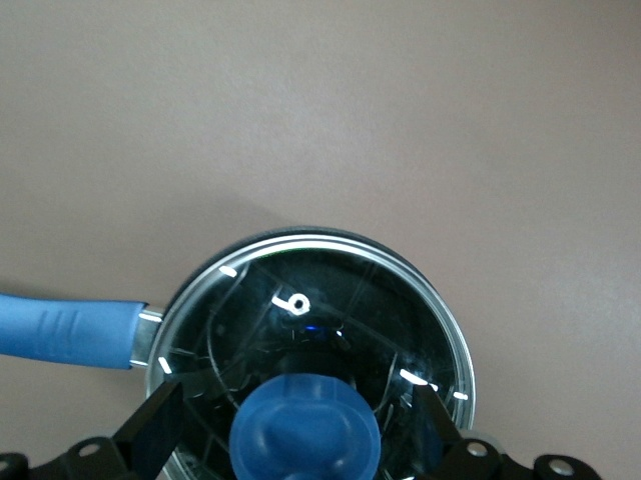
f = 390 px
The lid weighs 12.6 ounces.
Could you tell me how far to the left or right the blue knob at (305, 435) is from the fingers, in millimeters? Roughly is fine. Leave out the unit. Count right as positive. 4
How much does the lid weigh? The lid weighs 12.6 ounces.
In the eye-in-hand camera, how far vertically is the blue knob at (305, 435) from the gripper's approach line, in millimeters? Roughly is fine. Leave out the unit. Use signs: + is down. 7
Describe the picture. A pan with a blue handle and a clear lid with a blue knob sits on a plain beige surface, with black gripper fingers at the bottom.
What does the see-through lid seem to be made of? Glass
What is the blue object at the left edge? A pan handle
